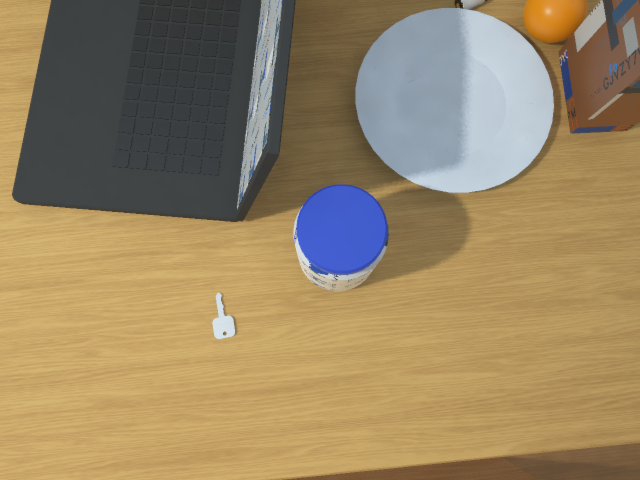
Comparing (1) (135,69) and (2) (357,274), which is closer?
(2) (357,274)

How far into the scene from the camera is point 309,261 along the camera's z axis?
43.1 cm

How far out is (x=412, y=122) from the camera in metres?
0.570

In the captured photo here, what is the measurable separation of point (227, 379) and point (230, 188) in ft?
0.633

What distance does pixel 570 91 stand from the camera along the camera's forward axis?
1.859 feet

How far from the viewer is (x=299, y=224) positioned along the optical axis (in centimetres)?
42.5

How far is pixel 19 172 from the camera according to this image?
1.808 feet

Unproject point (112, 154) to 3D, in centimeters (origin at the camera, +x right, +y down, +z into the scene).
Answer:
(-21.7, -9.0, 55.5)

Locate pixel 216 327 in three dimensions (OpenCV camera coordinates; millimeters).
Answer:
(-104, 88, 530)

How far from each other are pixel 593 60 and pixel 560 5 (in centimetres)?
7.0

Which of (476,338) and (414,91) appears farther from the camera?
(414,91)

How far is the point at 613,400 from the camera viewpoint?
1.706ft

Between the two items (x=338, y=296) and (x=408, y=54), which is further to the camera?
(x=408, y=54)

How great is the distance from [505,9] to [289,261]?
377 mm

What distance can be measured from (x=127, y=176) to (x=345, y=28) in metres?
0.290

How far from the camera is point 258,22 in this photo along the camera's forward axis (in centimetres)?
58.4

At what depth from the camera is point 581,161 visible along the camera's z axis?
566mm
